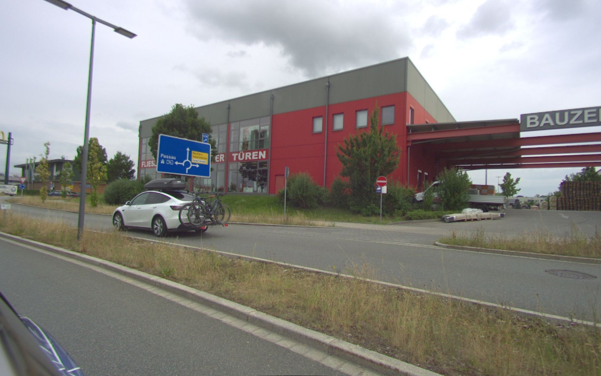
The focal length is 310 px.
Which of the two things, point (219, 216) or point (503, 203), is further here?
point (503, 203)

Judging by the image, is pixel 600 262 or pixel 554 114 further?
pixel 554 114

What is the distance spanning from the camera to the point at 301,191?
21954 millimetres

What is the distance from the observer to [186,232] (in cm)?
1004

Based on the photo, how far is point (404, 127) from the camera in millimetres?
24096

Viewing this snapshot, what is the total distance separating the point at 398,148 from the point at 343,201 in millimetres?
5071

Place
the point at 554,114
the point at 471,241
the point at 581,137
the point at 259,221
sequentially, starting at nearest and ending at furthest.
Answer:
1. the point at 471,241
2. the point at 259,221
3. the point at 554,114
4. the point at 581,137

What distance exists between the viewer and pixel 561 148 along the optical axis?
26.3m

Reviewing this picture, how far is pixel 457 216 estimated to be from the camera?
57.6 ft

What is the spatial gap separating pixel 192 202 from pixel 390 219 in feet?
41.8

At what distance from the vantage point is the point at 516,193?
53267mm

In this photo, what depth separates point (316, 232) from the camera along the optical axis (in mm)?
12718

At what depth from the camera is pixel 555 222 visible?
56.3 feet

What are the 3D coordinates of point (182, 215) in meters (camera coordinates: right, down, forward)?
(-3.65, 0.90, 10.07)

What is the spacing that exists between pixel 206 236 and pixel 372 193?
11560mm

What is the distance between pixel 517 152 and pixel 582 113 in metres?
10.5

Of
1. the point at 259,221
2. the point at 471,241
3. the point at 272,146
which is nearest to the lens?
the point at 471,241

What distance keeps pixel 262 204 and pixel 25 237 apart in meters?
17.3

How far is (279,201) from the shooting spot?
26674 millimetres

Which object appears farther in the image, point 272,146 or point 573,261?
point 272,146

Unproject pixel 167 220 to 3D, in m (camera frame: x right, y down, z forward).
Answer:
(-4.33, 1.10, 10.54)

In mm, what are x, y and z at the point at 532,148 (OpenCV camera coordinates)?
(20774, -3324, 27401)

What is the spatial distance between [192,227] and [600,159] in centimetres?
3702
